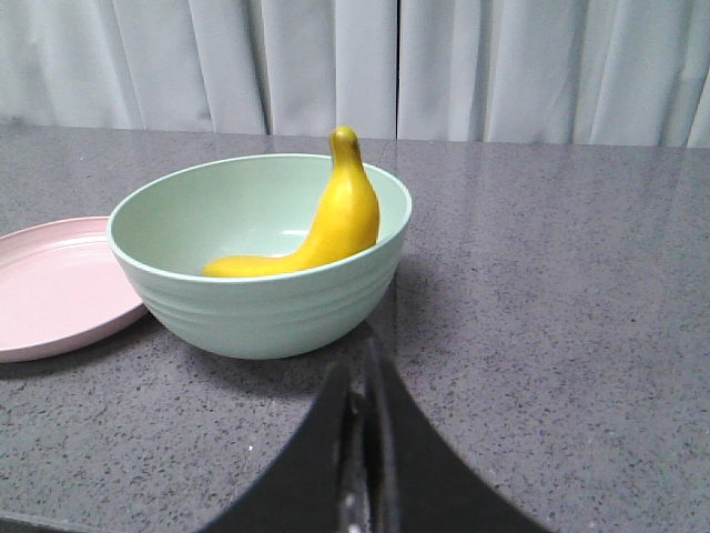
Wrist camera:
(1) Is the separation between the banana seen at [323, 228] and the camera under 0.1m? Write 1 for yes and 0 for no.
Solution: 0
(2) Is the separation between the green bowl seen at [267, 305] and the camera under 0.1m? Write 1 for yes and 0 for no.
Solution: 0
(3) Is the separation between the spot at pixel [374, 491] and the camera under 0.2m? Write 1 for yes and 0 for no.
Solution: 1
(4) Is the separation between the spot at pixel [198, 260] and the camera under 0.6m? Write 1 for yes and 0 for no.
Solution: 1
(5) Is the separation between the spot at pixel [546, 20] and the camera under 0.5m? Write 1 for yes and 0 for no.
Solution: 0
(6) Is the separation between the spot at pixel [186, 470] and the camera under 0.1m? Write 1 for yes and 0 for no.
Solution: 0
